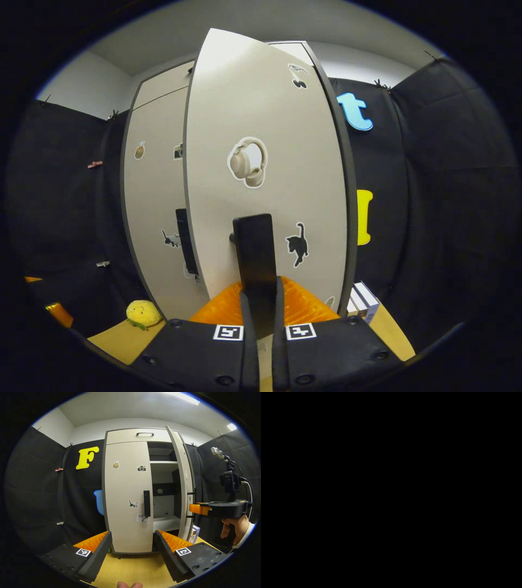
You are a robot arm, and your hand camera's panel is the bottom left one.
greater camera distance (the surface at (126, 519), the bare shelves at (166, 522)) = The bare shelves at (166, 522).
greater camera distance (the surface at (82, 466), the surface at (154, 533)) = The surface at (82, 466).
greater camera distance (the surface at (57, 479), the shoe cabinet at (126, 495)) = The surface at (57, 479).
